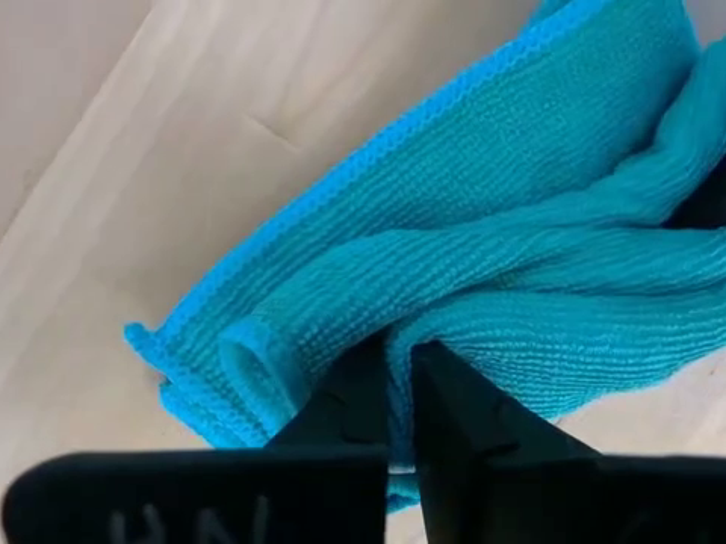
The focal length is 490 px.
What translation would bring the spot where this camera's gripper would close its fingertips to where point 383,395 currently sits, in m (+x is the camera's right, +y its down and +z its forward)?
(-0.005, -0.002, -0.035)

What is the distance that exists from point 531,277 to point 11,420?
12.2 centimetres

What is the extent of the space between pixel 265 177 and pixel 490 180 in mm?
52

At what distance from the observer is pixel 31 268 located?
0.324ft

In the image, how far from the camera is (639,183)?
122 millimetres

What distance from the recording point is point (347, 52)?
10.7cm

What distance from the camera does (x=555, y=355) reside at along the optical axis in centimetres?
11.6

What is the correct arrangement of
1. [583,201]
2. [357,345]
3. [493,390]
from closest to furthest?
[493,390] → [357,345] → [583,201]

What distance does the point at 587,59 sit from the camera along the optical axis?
116mm

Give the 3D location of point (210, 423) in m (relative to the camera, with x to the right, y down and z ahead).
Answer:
(-0.035, 0.035, 0.113)

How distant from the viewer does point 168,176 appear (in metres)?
0.102

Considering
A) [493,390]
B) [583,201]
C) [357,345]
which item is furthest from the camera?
[583,201]

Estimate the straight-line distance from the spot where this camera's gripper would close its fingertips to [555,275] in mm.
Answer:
43

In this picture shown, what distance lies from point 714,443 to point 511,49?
0.471 ft

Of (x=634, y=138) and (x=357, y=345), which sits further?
(x=634, y=138)

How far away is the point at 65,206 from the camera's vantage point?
0.098m

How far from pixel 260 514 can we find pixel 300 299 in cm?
7.0

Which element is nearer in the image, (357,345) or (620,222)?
(357,345)

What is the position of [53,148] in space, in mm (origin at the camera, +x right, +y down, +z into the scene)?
(-61, -24, 95)

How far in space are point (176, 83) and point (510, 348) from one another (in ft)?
0.301

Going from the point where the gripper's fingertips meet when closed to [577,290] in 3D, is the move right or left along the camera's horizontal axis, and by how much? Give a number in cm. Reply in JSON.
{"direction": "right", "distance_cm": 4.4}

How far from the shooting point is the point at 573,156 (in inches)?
4.75

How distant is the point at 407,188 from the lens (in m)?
0.113

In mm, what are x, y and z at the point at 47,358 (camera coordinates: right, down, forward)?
(-68, 19, 104)
